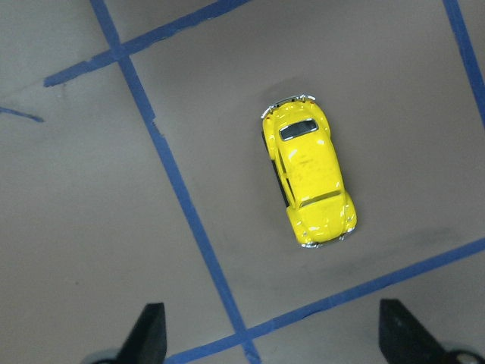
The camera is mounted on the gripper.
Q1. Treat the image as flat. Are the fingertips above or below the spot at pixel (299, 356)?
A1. above

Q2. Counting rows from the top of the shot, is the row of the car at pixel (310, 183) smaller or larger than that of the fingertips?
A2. smaller

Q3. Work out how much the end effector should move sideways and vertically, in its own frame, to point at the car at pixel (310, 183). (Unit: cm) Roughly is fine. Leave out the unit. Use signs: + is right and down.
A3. [3, -5]

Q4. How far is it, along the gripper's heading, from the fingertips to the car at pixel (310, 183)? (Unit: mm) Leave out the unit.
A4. 88

